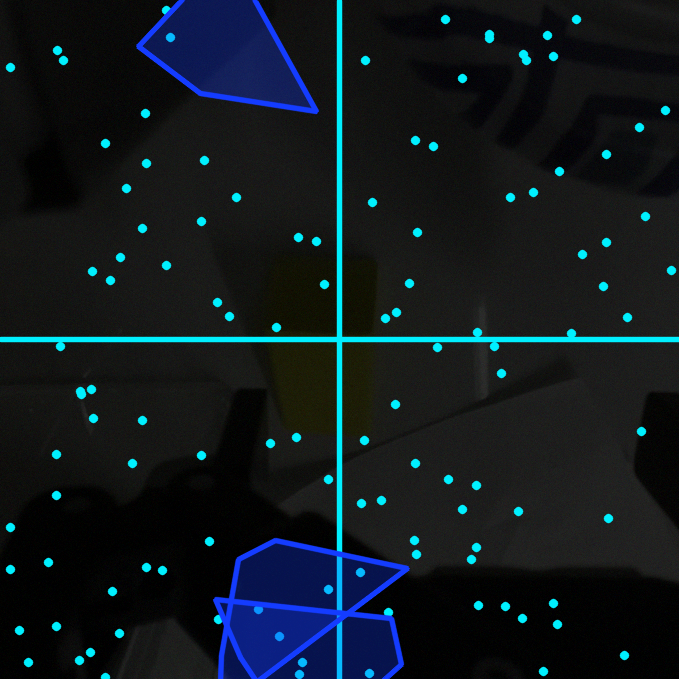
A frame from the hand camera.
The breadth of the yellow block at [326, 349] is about 30 mm.
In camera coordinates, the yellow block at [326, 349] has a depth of 190 mm.
